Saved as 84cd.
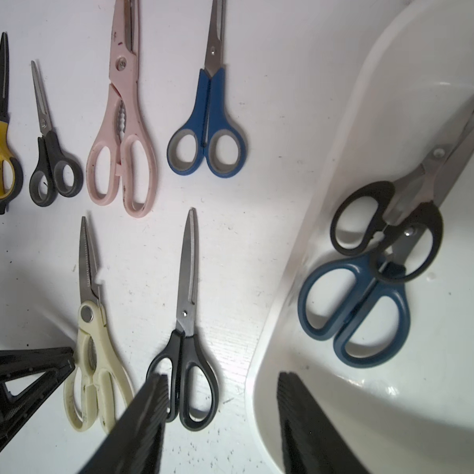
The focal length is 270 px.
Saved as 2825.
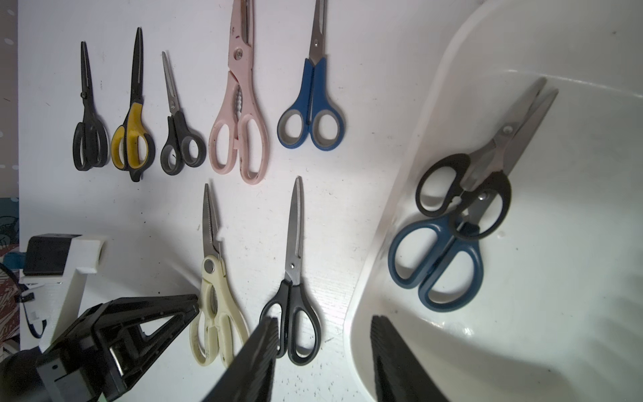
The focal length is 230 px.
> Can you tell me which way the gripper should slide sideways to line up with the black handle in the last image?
right
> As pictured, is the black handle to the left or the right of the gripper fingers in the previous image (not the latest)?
right
